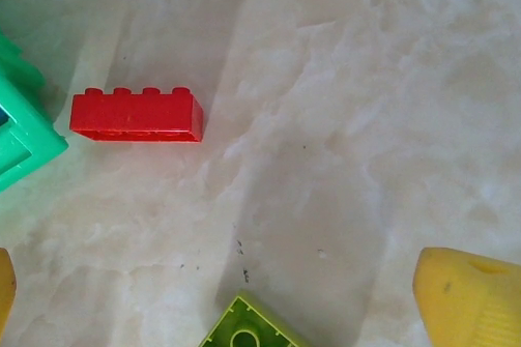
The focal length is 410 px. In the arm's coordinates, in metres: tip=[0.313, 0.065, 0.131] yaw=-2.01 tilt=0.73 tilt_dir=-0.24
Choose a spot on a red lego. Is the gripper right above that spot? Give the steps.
Red lego: at (137, 116)
Where the gripper would land: (254, 243)
Offset right in the picture ≈ -0.054 m
Offset up in the picture ≈ 0.062 m
Picture right, in the arm's axes = (cos(yaw), sin(yaw)) = (cos(-2.01), sin(-2.01)) = (-0.425, -0.905)
Picture up, in the arm's axes = (-sin(yaw), cos(yaw)) = (0.905, -0.425)
Move = offset right * picture right + offset up * picture up = -0.054 * (-0.425, -0.905) + 0.062 * (0.905, -0.425) = (0.079, 0.023) m
New position = tip + move = (0.313, 0.065) + (0.079, 0.023) = (0.392, 0.088) m
Distance to move = sqrt(0.079^2 + 0.023^2) = 0.082 m
Lined up (within 0.02 m)? 0.082 >= 0.02, so no
